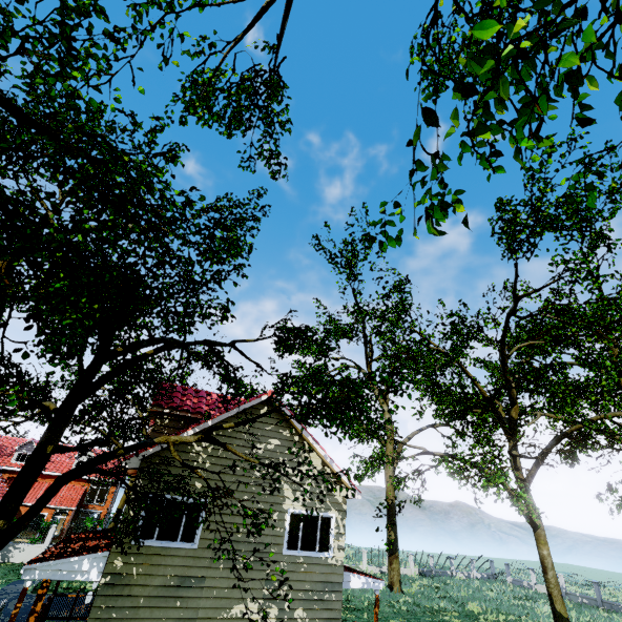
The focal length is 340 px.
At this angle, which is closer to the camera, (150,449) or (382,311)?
(150,449)

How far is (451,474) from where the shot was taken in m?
17.4

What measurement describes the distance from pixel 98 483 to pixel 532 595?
49.3 meters

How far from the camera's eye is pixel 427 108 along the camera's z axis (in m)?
3.62

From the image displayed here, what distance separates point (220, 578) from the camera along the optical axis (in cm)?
1121

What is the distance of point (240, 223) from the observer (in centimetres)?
2073

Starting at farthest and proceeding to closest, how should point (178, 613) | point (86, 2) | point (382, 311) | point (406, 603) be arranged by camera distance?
point (406, 603)
point (382, 311)
point (178, 613)
point (86, 2)

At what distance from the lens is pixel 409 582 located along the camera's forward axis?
33098 mm

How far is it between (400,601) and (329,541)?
1995 cm

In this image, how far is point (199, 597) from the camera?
35.5ft

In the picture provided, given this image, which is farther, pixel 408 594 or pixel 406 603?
pixel 408 594

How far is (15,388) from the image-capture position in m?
6.42

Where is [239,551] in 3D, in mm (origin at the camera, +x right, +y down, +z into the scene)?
(-2442, 8215, 11724)

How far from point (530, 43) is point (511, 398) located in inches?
866

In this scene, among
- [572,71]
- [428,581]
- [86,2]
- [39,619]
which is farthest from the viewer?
[428,581]

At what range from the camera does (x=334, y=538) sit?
13.1 m

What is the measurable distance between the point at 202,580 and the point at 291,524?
332cm

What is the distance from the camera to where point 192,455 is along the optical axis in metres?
12.4

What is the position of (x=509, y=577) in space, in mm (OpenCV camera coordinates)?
(23499, 31514, 39838)

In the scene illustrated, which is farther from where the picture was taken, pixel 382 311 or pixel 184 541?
pixel 382 311

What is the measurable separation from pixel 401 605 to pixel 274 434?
2157cm

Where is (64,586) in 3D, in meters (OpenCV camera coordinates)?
(-14.79, 16.59, 20.90)

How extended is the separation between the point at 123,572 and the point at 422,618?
2232cm
